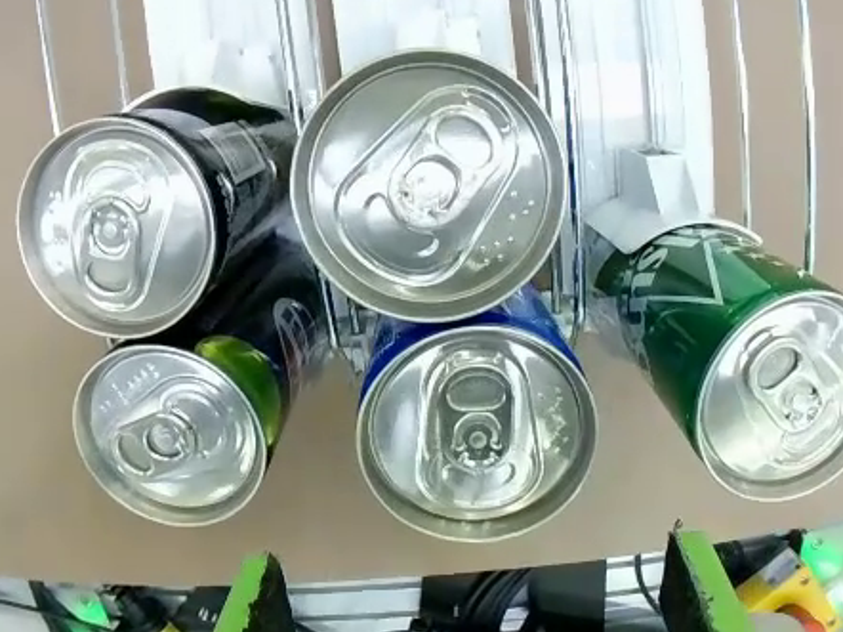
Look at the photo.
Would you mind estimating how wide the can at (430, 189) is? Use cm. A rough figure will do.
5cm

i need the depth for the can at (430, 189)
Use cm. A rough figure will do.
12cm

